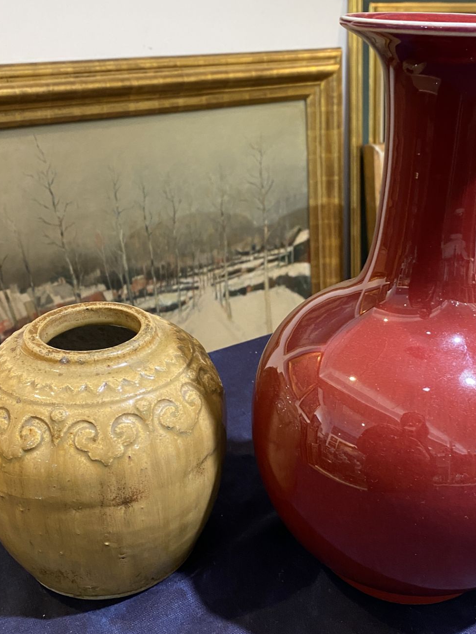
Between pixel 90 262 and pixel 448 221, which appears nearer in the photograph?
pixel 448 221

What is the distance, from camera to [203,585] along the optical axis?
55cm

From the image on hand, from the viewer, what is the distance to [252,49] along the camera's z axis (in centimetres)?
105

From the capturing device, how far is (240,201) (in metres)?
1.08

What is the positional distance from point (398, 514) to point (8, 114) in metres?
0.72

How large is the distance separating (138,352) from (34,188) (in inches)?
20.4

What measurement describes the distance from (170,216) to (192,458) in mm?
607

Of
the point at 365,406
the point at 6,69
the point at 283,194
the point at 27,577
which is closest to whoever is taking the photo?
the point at 365,406

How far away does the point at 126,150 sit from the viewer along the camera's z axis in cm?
97

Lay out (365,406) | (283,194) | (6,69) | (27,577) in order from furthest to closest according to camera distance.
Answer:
(283,194) → (6,69) → (27,577) → (365,406)

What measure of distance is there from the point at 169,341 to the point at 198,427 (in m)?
0.07

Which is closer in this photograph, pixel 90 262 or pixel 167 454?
pixel 167 454

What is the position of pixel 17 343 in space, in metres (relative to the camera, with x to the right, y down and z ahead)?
(-0.17, 0.02, 0.51)

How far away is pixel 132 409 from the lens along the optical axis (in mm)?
463

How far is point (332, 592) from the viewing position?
539 millimetres

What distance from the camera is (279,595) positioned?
1.76 ft

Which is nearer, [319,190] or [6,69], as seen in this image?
[6,69]

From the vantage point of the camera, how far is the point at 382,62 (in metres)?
0.43

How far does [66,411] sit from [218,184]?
662 mm

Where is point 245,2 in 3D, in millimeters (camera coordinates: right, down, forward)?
(12, -487, 1012)

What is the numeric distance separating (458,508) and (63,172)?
72 cm

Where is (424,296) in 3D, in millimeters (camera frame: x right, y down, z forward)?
(129, -14, 450)

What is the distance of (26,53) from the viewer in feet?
2.92
